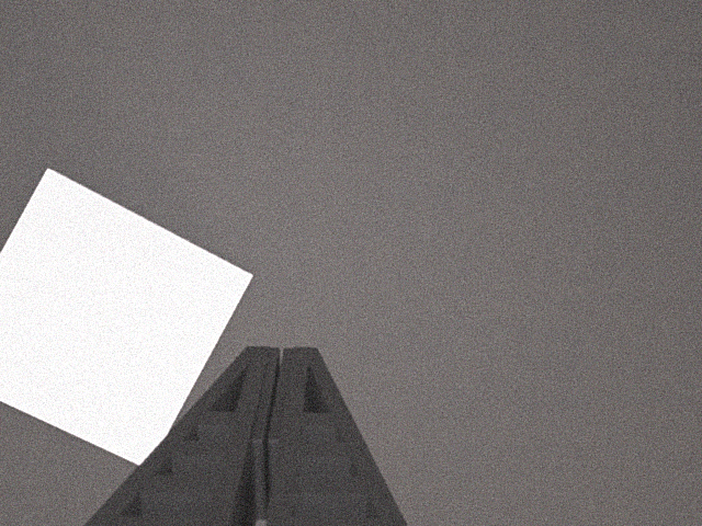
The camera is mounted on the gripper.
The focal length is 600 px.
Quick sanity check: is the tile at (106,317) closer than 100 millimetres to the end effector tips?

Yep.

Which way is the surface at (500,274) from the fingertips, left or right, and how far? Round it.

Right 5 centimetres.

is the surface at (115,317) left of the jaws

Yep.

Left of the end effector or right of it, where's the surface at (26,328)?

Left.

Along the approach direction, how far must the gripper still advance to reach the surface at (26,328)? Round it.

~3 centimetres.

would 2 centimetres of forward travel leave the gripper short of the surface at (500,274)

Yep.

